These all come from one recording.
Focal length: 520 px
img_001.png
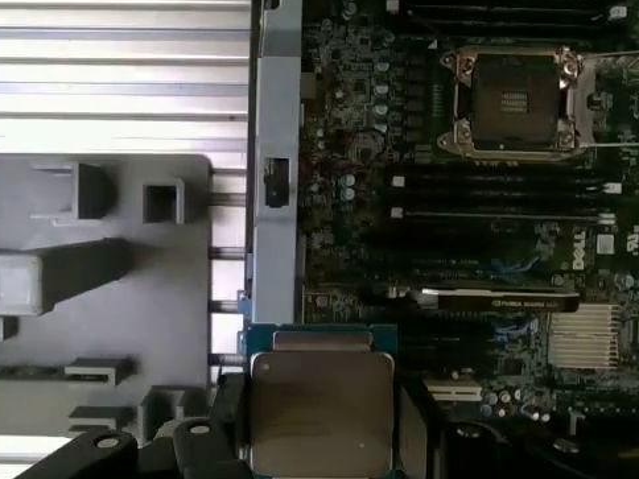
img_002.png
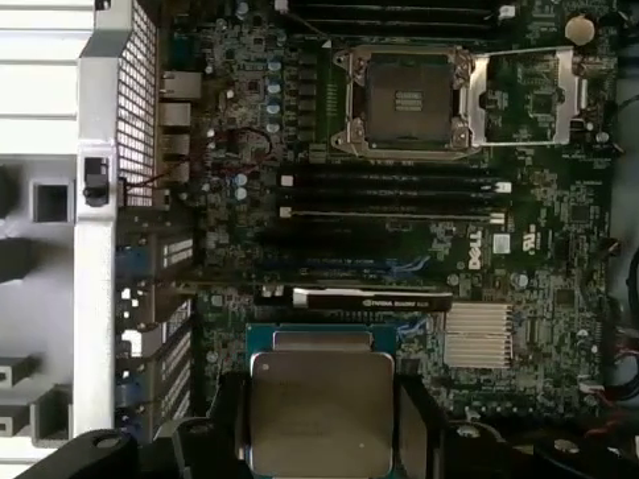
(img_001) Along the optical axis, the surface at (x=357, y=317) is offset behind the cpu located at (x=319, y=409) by 20.8 centimeters.
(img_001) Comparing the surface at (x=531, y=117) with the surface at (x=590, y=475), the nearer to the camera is the surface at (x=590, y=475).
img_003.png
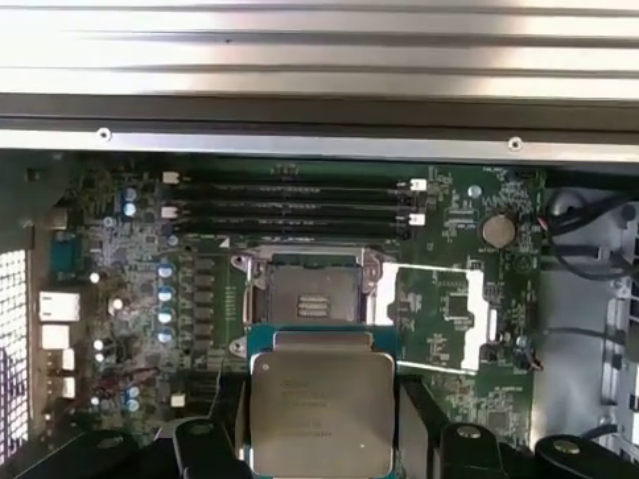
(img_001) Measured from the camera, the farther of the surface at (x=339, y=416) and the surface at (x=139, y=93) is the surface at (x=139, y=93).
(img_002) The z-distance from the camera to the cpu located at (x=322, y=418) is 15.7 centimeters.
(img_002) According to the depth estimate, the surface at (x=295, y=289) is 29.4 centimeters from the camera.
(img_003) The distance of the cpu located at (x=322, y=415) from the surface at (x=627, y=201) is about 29.1 centimeters.
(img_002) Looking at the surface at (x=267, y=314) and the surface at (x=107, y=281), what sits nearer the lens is the surface at (x=107, y=281).
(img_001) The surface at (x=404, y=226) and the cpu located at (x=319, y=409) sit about 22.1 centimeters from each other.
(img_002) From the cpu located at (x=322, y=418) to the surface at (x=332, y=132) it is 23.6 centimeters.
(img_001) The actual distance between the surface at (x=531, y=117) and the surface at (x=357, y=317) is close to 18.0 centimeters.
